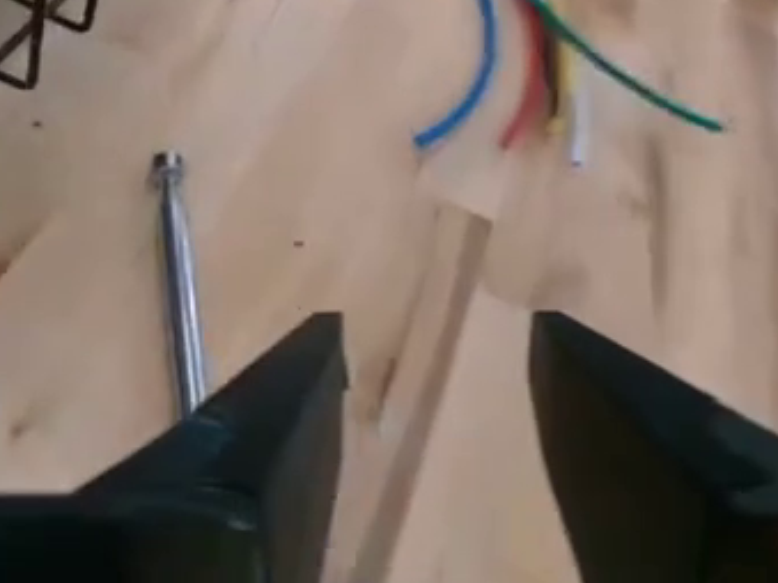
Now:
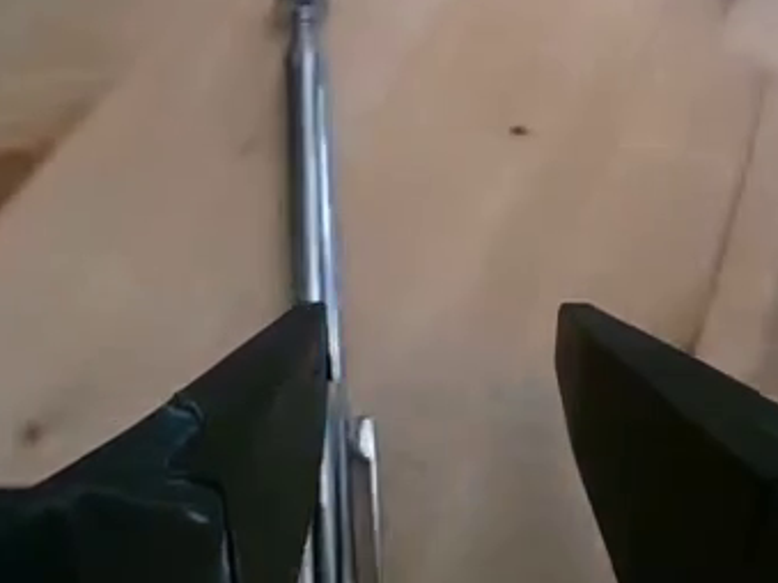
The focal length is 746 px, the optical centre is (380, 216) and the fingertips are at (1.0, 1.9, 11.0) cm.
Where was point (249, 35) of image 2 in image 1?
[133, 191]
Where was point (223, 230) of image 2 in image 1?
[124, 311]
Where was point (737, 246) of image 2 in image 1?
[422, 308]
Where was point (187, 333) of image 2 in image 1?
[106, 368]
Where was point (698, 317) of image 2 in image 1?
[398, 351]
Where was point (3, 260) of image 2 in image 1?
out of view
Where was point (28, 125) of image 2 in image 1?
out of view
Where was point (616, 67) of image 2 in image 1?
[354, 203]
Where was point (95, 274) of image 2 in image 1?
[45, 337]
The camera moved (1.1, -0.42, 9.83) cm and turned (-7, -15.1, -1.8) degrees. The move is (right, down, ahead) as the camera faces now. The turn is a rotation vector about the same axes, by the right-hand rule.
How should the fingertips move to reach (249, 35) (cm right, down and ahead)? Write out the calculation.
Same point in image 1: (133, 191)
Lens distortion: small
Corrected for the turn = (133, 191) rotated by (7, 15.1, 1.8) degrees = (339, 97)
Disparity in x = 339 − 249 = 90 px
Pixels from centre = 339 − 380 = -41 px
Depth = (focal length × move right − pixels from centre × move ahead) ÷ disparity = (746 × 1.1 − (-41) × 9.83) ÷ 90 = (820.6 − (-403.03)) ÷ 90 = 1223.63 ÷ 90 = 13.6 cm
Right of the camera = (x − centre x) × depth ÷ focal length = (249 − 380) × 13.6 ÷ 746 = -2.4 cm
Down from the camera = (y − centre y) × depth ÷ focal length = (35 − 216) × 13.6 ÷ 746 = -3.3 cm
From the fingertips = (right, down, depth) − fingertips = (-2.4, -3.3, 13.6) − (1.0, 1.9, 11.0) = (-3.4, -5.2, 2.6) cm
Between the fingers? no
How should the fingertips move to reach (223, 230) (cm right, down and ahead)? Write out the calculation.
Same point in image 1: (124, 311)
Lens distortion: small
Corrected for the turn = (124, 311) rotated by (7, 15.1, 1.8) degrees = (330, 212)
Disparity in x = 330 − 223 = 107 px
Pixels from centre = 330 − 380 = -50 px
Depth = (focal length × move right − pixels from centre × move ahead) ÷ disparity = (746 × 1.1 − (-50) × 9.83) ÷ 107 = (820.6 − (-491.5)) ÷ 107 = 1312.1 ÷ 107 = 12.3 cm
Right of the camera = (x − centre x) × depth ÷ focal length = (223 − 380) × 12.3 ÷ 746 = -2.6 cm
Down from the camera = (y − centre y) × depth ÷ focal length = (230 − 216) × 12.3 ÷ 746 = 0.2 cm
From the fingertips = (right, down, depth) − fingertips = (-2.6, 0.2, 12.3) − (1.0, 1.9, 11.0) = (-3.6, -1.7, 1.3) cm
Between the fingers? no
